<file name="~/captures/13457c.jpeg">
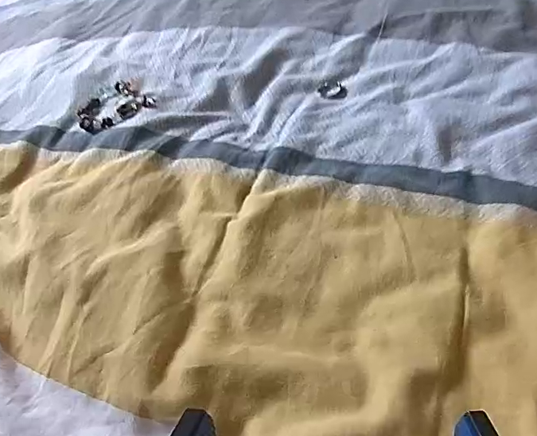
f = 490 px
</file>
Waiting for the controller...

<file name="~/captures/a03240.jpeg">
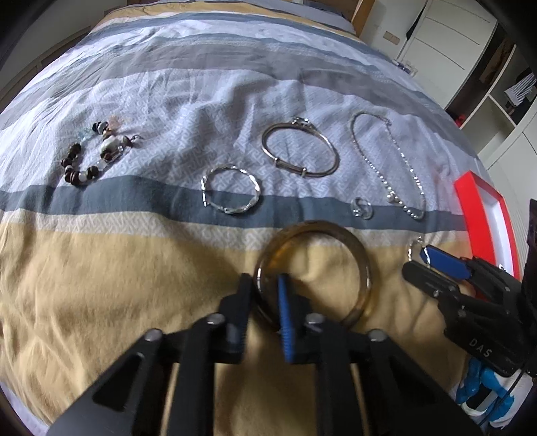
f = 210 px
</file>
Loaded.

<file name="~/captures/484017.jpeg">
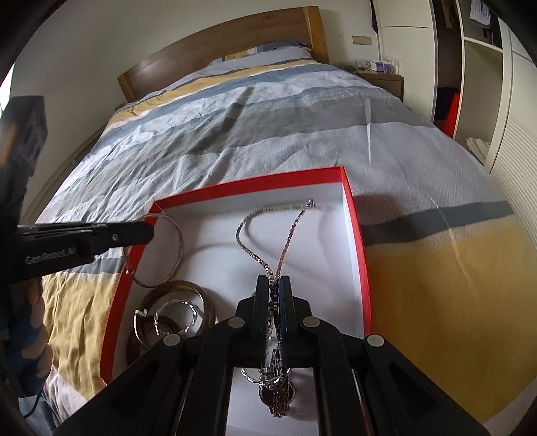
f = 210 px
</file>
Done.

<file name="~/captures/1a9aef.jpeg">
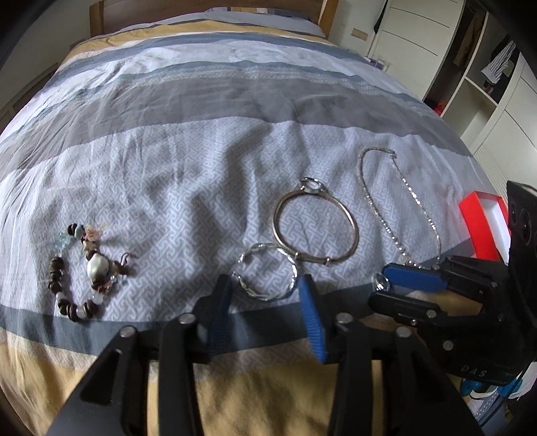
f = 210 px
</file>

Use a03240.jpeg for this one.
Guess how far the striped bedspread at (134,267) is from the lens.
9.3 centimetres

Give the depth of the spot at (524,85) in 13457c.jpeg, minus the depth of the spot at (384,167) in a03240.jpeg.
17.1 centimetres

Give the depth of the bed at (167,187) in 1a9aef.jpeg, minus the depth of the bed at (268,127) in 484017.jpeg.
-18.4 centimetres

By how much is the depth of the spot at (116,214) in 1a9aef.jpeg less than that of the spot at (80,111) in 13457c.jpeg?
30.8 centimetres

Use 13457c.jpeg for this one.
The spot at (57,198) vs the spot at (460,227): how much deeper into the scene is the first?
7.9 centimetres

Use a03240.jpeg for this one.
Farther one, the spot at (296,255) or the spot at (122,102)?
The spot at (122,102)

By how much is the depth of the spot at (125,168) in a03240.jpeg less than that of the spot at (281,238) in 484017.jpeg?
6.4 centimetres

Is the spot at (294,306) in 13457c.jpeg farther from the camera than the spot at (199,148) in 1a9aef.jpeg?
Yes

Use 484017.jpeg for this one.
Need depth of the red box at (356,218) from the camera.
12.4 centimetres

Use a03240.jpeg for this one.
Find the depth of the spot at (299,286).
11.4 centimetres

